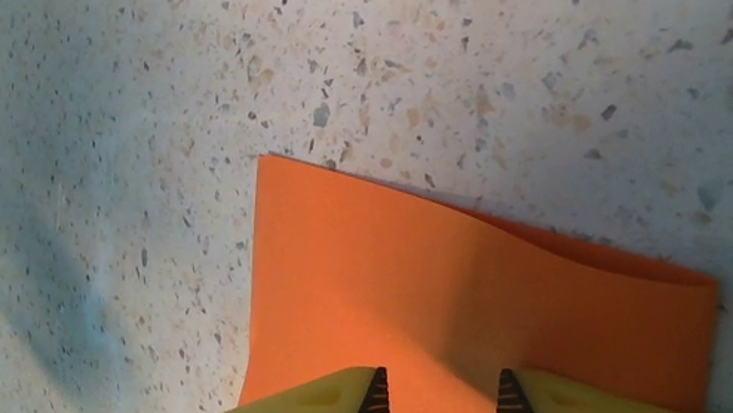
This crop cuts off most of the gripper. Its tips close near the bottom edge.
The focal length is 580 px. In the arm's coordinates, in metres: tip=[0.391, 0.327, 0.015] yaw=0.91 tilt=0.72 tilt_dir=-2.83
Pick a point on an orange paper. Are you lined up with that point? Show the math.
Orange paper: pixel (377, 277)
Spot straight below the gripper: (468, 381)
Error right in the image ≈ -0.021 m
Error up in the image ≈ 0.015 m
Image right, in the arm's axes = (cos(yaw), sin(yaw)) = (cos(0.91), sin(0.91)) = (0.614, 0.790)
Image up, in the arm's axes = (-sin(yaw), cos(yaw)) = (-0.790, 0.614)
Move = error right × image right + error up × image up = -0.021 × (0.614, 0.790) + 0.015 × (-0.790, 0.614) = (-0.025, -0.007) m
New position = tip + move = (0.391, 0.327) + (-0.025, -0.007) = (0.366, 0.320) m
Length of the move = √((-0.025)² + (-0.007)²) = 0.026 m
Lined up (within 0.02 m)? 0.026 ≥ 0.02, so no
